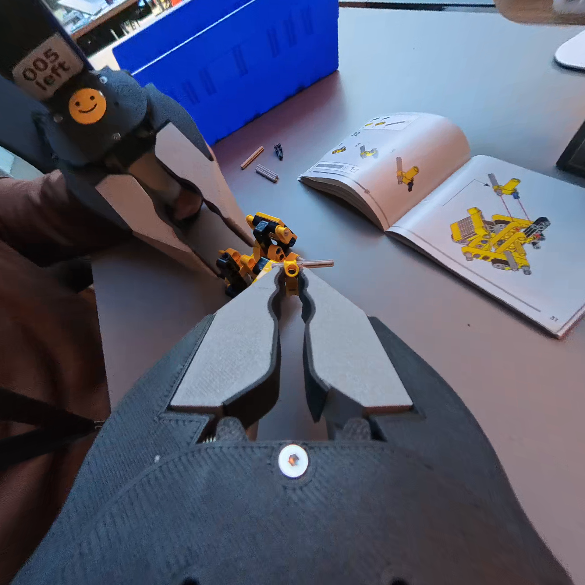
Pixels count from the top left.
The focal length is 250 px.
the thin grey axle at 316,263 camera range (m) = 0.170
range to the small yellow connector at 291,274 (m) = 0.135
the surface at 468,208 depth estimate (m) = 0.180
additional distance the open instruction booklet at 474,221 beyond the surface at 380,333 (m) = 0.086
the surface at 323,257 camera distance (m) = 0.204
